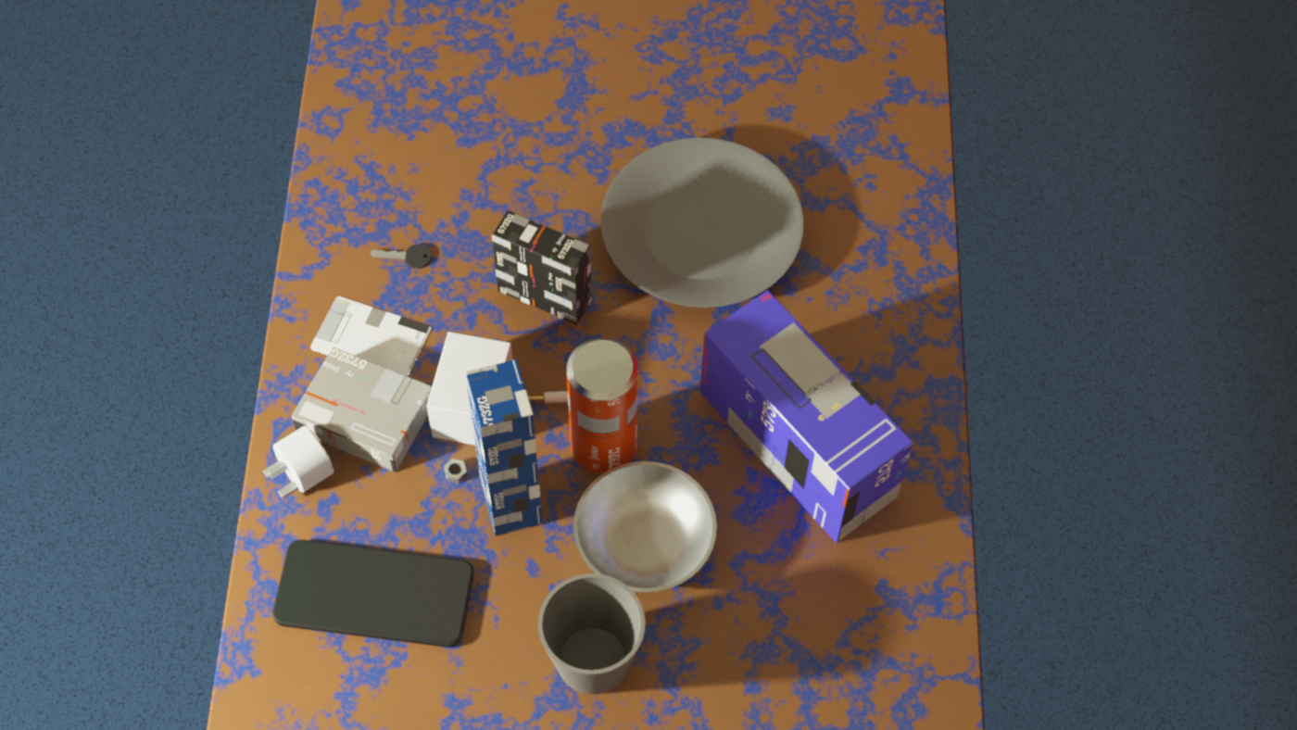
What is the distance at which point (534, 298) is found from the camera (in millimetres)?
1586

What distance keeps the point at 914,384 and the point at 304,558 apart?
0.509 metres

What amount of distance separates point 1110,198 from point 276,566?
1549mm

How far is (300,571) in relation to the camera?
147.1 centimetres

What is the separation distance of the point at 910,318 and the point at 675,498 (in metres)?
0.262

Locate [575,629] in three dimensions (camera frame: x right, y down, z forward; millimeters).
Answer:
(-55, 200, 1450)

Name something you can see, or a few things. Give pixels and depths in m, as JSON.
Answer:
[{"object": "box", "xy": [363, 409], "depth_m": 1.518}]

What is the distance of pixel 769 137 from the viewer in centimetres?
168.6

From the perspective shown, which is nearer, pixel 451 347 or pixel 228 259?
pixel 451 347

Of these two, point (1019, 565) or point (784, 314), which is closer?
point (784, 314)

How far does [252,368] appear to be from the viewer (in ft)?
8.244

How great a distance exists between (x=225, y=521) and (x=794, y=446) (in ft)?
3.793

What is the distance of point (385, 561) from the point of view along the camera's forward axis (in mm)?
1476

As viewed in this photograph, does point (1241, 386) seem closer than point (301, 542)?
No

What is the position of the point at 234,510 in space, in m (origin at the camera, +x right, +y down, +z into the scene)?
(-0.521, 0.184, 2.413)

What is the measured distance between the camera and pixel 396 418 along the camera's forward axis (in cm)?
151.4

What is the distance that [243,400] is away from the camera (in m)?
2.489

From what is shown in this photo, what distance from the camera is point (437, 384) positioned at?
150.0 cm
